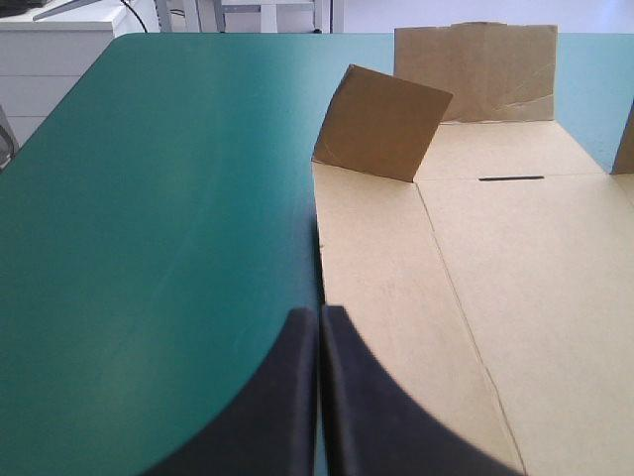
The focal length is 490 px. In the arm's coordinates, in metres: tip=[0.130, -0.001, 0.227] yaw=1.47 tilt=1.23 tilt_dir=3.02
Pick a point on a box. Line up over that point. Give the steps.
Box: pixel (478, 262)
Spot straight below the gripper: below the picture
Error right in the picture ≈ 0.130 m
Error up in the picture ≈ 0.181 m
Picture right, in the arm's axes = (cos(yaw), sin(yaw)) = (cos(1.47), sin(1.47)) = (0.101, 0.995)
Picture up, in the arm's axes = (-sin(yaw), cos(yaw)) = (-0.995, 0.101)
Move = error right × picture right + error up × picture up = 0.130 × (0.101, 0.995) + 0.181 × (-0.995, 0.101) = (-0.167, 0.148) m
Goal = tip + move = (0.130, -0.001) + (-0.167, 0.148) = (-0.037, 0.147) m
Length of the move = √((-0.167)² + 0.148²) = 0.223 m
Lined up before moving (within 0.02 m)? 0.223 ≥ 0.02, so no
